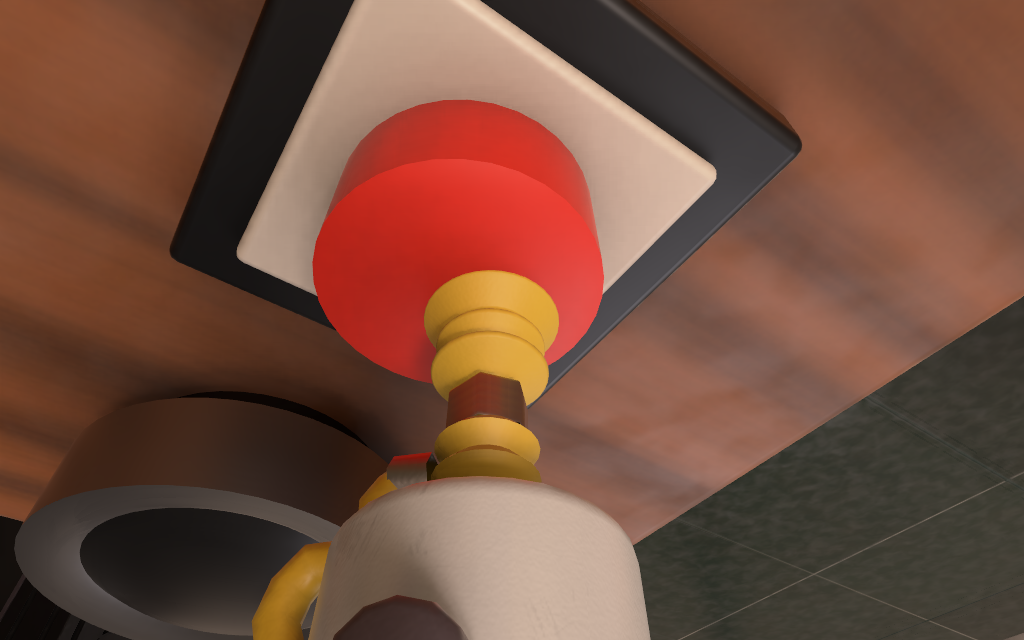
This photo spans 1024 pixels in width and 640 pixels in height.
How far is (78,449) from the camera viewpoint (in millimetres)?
176

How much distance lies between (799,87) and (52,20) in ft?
0.492

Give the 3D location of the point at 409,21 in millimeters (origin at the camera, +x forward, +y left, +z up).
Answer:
(106, 17, 49)

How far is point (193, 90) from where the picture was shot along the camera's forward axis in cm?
13.4

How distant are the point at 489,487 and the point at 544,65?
7.5 cm

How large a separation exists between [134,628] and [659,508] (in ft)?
0.608

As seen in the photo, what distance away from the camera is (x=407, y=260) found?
0.109 m

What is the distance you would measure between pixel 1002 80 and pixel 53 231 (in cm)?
21.7

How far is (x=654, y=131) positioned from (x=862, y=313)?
9.6 centimetres

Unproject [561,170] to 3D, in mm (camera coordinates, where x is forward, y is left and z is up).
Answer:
(110, -9, 26)

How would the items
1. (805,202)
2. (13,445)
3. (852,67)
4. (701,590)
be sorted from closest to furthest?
(852,67)
(805,202)
(13,445)
(701,590)

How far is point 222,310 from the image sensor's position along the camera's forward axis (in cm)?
17.4

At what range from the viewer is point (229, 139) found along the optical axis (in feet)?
0.410

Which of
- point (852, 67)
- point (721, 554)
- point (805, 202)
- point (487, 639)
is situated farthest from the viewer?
point (721, 554)

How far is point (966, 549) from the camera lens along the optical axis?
6.127 feet

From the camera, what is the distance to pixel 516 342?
0.103 meters

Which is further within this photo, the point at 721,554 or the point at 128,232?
the point at 721,554

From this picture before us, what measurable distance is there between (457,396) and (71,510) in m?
0.127

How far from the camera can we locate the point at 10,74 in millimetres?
131

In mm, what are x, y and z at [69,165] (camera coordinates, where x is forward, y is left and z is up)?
(145, 100, 35)

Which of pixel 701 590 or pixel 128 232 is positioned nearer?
pixel 128 232

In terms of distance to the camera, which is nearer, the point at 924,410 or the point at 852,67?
the point at 852,67

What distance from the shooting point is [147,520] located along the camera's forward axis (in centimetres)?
17.0
